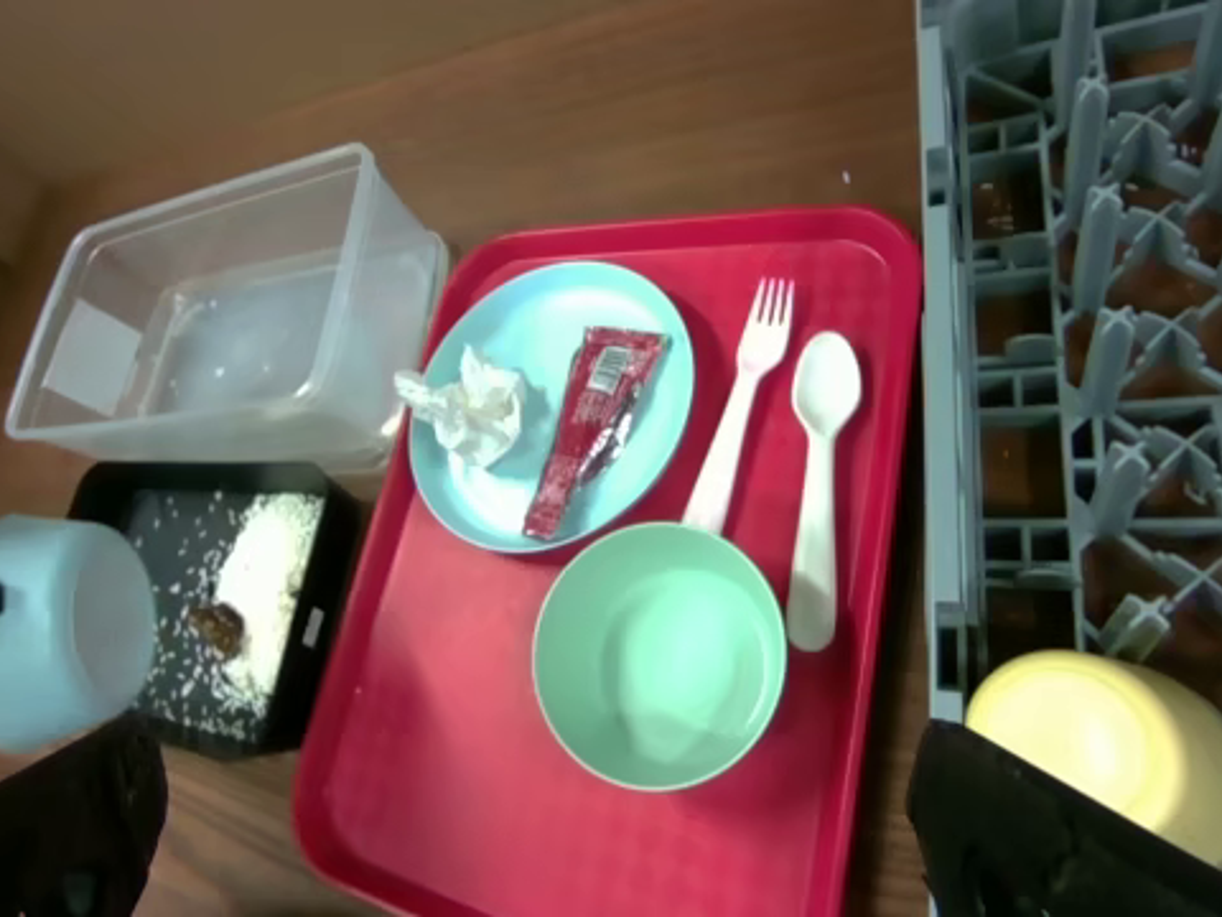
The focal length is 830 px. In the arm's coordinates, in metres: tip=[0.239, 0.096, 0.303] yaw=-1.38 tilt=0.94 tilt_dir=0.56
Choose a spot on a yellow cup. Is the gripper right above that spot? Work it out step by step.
Yellow cup: at (1090, 714)
Going straight down, the gripper lands at: (862, 810)
Gap right in the image ≈ 0.079 m
Gap up in the image ≈ 0.023 m
Image right, in the arm's axes = (cos(yaw), sin(yaw)) = (cos(-1.38), sin(-1.38)) = (0.190, -0.982)
Image up, in the arm's axes = (-sin(yaw), cos(yaw)) = (0.982, 0.190)
Move = gap right · image right + gap up · image up = 0.079 · (0.190, -0.982) + 0.023 · (0.982, 0.190) = (0.038, -0.073) m
Goal = tip + move = (0.239, 0.096) + (0.038, -0.073) = (0.277, 0.023) m
Length of the move = √(0.038² + (-0.073)²) = 0.082 m
Lined up (within 0.02 m)? 0.082 ≥ 0.02, so no
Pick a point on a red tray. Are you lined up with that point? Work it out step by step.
Red tray: at (456, 818)
Going straight down, the gripper lands at: (862, 810)
Gap right in the image ≈ -0.206 m
Gap up in the image ≈ -0.004 m
Image right, in the arm's axes = (cos(yaw), sin(yaw)) = (cos(-1.38), sin(-1.38)) = (0.190, -0.982)
Image up, in the arm's axes = (-sin(yaw), cos(yaw)) = (0.982, 0.190)
Move = gap right · image right + gap up · image up = -0.206 · (0.190, -0.982) + (-0.004) · (0.982, 0.190) = (-0.043, 0.202) m
Goal = tip + move = (0.239, 0.096) + (-0.043, 0.202) = (0.196, 0.298) m
Length of the move = √((-0.043)² + 0.202²) = 0.207 m
Lined up (within 0.02 m)? 0.207 ≥ 0.02, so no
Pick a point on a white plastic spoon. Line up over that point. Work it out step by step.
White plastic spoon: at (831, 373)
Going straight down, the gripper lands at: (862, 810)
Gap right in the image ≈ 0.015 m, after correcting for the viewing angle (in raw pixels, the point is left of the landing spot)
Gap up in the image ≈ 0.205 m
Image right, in the arm's axes = (cos(yaw), sin(yaw)) = (cos(-1.38), sin(-1.38)) = (0.190, -0.982)
Image up, in the arm's axes = (-sin(yaw), cos(yaw)) = (0.982, 0.190)
Move = gap right · image right + gap up · image up = 0.015 · (0.190, -0.982) + 0.205 · (0.982, 0.190) = (0.204, 0.024) m
Goal = tip + move = (0.239, 0.096) + (0.204, 0.024) = (0.443, 0.120) m
Length of the move = √(0.204² + 0.024²) = 0.205 m
Lined up already (within 0.02 m)? 0.205 ≥ 0.02, so no
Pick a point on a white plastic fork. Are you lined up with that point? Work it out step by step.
White plastic fork: at (762, 345)
Going straight down, the gripper lands at: (862, 810)
Gap right in the image ≈ -0.018 m
Gap up in the image ≈ 0.233 m
Image right, in the arm's axes = (cos(yaw), sin(yaw)) = (cos(-1.38), sin(-1.38)) = (0.190, -0.982)
Image up, in the arm's axes = (-sin(yaw), cos(yaw)) = (0.982, 0.190)
Move = gap right · image right + gap up · image up = -0.018 · (0.190, -0.982) + 0.233 · (0.982, 0.190) = (0.225, 0.062) m
Goal = tip + move = (0.239, 0.096) + (0.225, 0.062) = (0.464, 0.158) m
Length of the move = √(0.225² + 0.062²) = 0.233 m
Lined up (within 0.02 m)? 0.233 ≥ 0.02, so no
